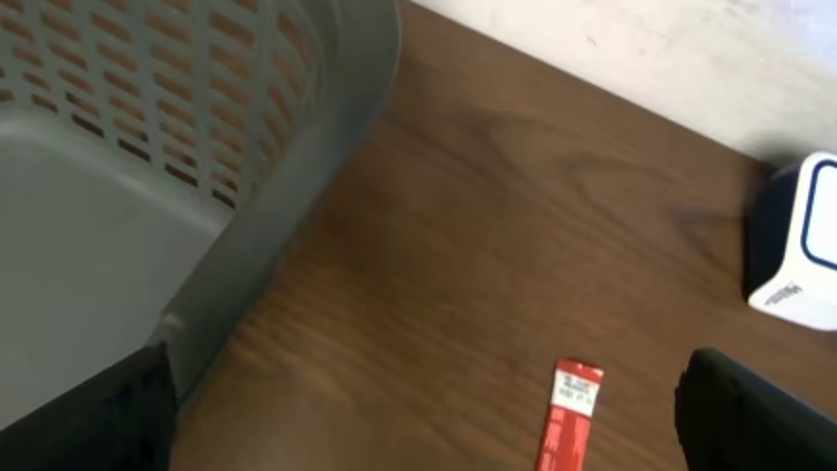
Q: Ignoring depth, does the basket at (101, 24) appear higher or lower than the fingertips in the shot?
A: higher
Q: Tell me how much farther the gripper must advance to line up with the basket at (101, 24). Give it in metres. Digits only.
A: 0.251
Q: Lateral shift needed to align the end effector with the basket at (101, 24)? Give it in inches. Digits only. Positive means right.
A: -6.7
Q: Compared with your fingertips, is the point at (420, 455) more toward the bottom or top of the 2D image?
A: bottom
